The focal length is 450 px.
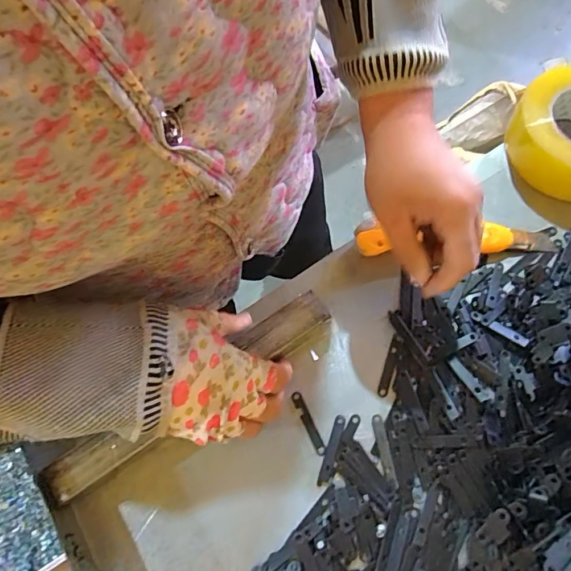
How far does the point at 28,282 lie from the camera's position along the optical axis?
235 mm

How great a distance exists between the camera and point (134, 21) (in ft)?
0.546

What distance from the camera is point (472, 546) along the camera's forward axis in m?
0.332

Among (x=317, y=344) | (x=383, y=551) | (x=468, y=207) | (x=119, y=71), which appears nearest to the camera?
(x=119, y=71)

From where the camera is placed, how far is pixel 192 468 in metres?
0.368

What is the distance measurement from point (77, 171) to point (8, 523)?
564mm

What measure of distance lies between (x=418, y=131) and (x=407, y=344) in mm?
180

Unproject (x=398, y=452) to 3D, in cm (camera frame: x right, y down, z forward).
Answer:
(9.0, 13.0, 35.9)

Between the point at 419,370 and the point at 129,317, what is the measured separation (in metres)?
0.230

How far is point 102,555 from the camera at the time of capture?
355 millimetres

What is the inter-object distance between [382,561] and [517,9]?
211.2cm

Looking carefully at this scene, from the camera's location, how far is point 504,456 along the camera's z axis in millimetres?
341

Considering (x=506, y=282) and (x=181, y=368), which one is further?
(x=506, y=282)

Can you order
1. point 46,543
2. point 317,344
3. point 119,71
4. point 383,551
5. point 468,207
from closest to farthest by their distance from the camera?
point 119,71
point 468,207
point 383,551
point 317,344
point 46,543

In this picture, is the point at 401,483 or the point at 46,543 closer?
the point at 401,483

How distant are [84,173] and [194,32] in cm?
7.6

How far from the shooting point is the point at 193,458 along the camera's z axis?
1.216 feet

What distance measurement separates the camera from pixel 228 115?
0.228 metres

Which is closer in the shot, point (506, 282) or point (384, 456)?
point (384, 456)

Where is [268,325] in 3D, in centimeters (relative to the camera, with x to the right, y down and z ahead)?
(-1.2, 3.1, 37.7)

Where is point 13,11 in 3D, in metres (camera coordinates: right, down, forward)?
(-0.087, -0.090, 0.148)

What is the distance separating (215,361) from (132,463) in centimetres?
13.0

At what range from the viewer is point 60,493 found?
1.127ft
